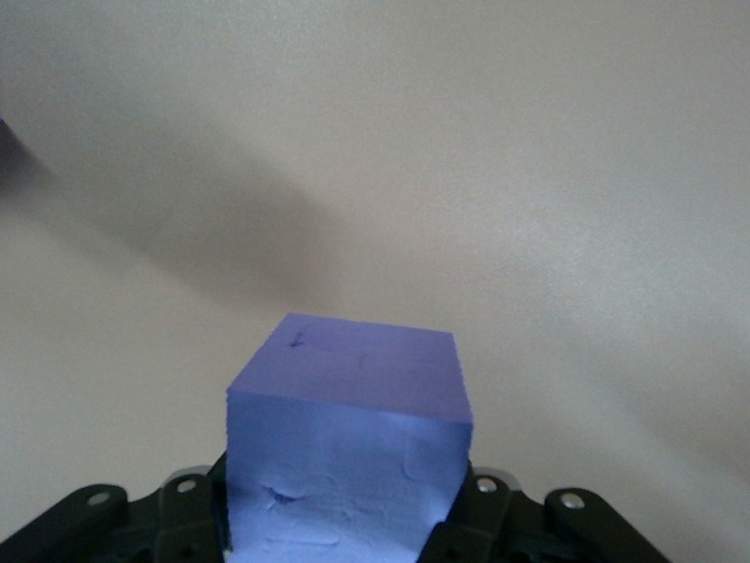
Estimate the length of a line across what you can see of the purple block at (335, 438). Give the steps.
True size ≈ 5.8 cm
Endpoints: (229, 438), (470, 438)
Size in pixels = 470 - 229 = 241 px
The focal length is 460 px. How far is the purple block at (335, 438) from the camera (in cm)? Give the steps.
Distance from the camera = focal length · true size / size in pixels = 460 · 5.8 / 241 = 11.1 cm
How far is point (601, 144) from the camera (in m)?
0.251
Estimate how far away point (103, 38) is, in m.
0.229
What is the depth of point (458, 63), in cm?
23.7
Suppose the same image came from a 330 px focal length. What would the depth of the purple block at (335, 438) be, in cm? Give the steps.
Distance from the camera = focal length · true size / size in pixels = 330 · 5.8 / 241 = 7.9 cm
